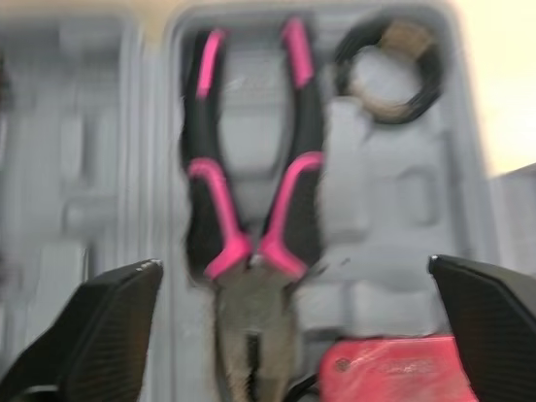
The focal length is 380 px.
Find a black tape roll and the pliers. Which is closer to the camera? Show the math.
Black tape roll: pixel (403, 36), depth: about 16.9 cm
Pliers: pixel (253, 284), depth: about 14.1 cm
Comparison: 14.1 < 16.9
Closer: pliers
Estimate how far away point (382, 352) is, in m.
0.14
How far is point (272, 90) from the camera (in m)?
0.17
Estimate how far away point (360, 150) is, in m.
0.16
